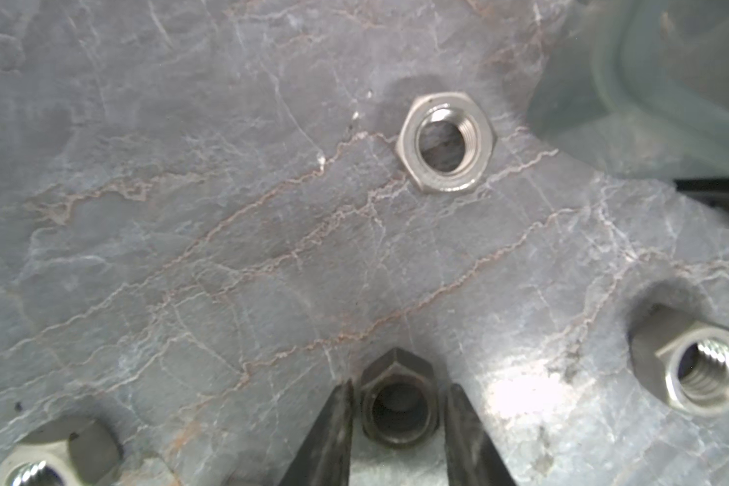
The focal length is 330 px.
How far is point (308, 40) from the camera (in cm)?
9.4
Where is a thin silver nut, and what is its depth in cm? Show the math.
Location: (451, 108)
Opposite edges: (397, 142), (494, 142)
Apparent size = 494 − 397 = 97 px
True size ≈ 2.5 cm
Depth = focal length × true size ÷ apparent size = 330 × 2.5 ÷ 97 = 8.5 cm
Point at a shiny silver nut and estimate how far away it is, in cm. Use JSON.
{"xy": [694, 366], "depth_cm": 9.7}
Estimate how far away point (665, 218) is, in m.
0.097
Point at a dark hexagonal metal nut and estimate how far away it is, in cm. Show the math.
Location: (399, 395)
Opposite edges: (359, 401), (438, 394)
Apparent size = √((438 − 359)² + (401 − 394)²) = 79 px
True size ≈ 2.1 cm
Depth = focal length × true size ÷ apparent size = 330 × 2.1 ÷ 79 = 8.8 cm
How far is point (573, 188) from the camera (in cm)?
9.7
